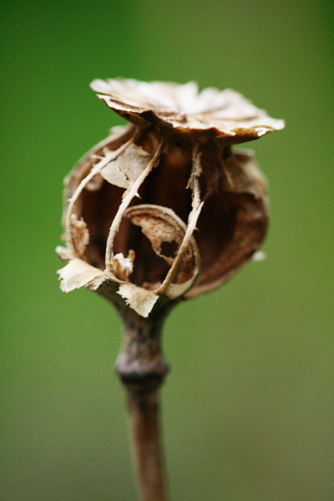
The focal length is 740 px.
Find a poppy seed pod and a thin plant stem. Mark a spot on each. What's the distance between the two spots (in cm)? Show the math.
Poppy seed pod: pixel (165, 195), depth ≈ 10.6 cm
Thin plant stem: pixel (146, 444), depth ≈ 11.2 cm
Offset across the image ≈ 3.7 cm
Depth offset = 11.2 − 10.6 = 0.6 cm
Total distance = √(offset across the image² + depth offset²) = √(3.7² + 0.6²) = 3.7 cm
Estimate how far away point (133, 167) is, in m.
0.100
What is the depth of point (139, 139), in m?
0.103
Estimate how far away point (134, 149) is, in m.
0.101
